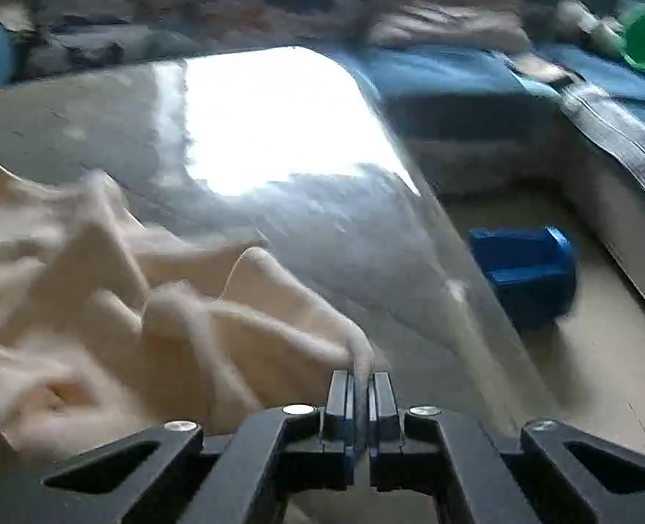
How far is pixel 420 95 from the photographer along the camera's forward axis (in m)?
1.37

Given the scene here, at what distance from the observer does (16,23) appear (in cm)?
146.4

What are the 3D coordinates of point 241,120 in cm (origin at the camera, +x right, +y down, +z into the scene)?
(-7.3, -12.6, 46.9)

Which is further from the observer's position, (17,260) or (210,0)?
(210,0)

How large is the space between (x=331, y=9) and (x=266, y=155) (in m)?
1.50

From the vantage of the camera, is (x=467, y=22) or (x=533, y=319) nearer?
(x=533, y=319)

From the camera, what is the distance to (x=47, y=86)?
564 millimetres

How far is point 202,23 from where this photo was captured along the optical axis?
162.5 cm

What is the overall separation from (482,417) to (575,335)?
3.504 ft

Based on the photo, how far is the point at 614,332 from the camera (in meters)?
1.16

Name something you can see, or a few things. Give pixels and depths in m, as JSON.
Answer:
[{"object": "garment", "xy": [30, 303], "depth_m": 0.270}, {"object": "blue stool", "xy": [527, 268], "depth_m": 1.143}]

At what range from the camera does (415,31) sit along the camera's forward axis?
1638mm

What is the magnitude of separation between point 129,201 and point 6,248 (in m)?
0.10

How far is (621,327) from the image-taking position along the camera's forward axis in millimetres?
1171

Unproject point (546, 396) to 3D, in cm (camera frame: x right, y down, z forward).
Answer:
(10.9, 6.7, 24.6)

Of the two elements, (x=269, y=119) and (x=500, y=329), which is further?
(x=269, y=119)

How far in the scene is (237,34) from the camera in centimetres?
163.5

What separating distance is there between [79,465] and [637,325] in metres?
1.37
